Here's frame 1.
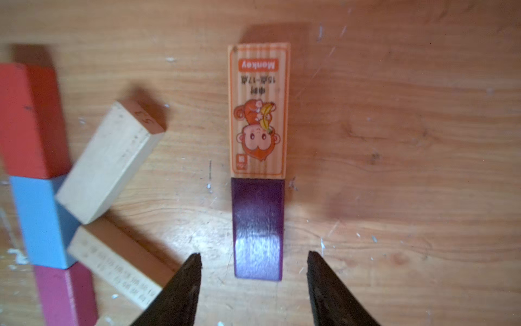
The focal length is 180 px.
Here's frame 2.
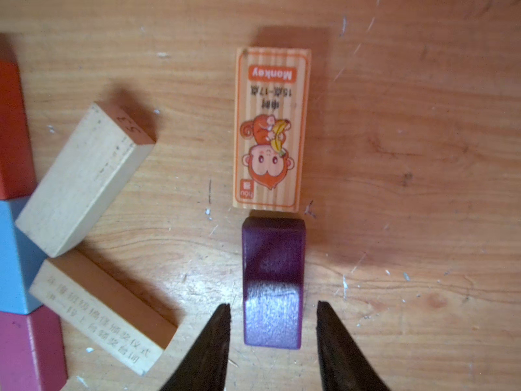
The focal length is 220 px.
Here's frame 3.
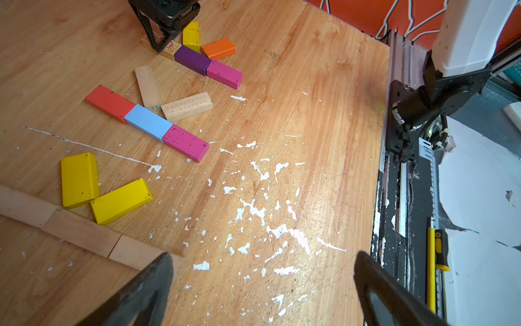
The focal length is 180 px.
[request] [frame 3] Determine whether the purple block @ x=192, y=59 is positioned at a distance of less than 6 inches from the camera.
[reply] No.
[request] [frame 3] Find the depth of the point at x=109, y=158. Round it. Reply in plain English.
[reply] 10 inches, roughly.
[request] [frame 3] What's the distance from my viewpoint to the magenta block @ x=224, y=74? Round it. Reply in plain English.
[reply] About 13 inches.
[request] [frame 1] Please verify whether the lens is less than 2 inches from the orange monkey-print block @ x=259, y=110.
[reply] No.
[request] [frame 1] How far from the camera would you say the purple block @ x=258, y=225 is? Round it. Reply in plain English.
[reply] About 4 inches.
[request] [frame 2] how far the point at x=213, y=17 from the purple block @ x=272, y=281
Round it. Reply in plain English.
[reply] Around 4 inches.
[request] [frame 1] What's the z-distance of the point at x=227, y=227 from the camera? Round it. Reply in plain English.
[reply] I'd estimate 5 inches.
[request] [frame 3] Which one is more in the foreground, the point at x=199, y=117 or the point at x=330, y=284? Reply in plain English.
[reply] Closer: the point at x=330, y=284
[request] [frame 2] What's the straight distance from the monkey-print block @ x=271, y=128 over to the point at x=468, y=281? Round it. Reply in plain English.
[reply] Roughly 5 inches.
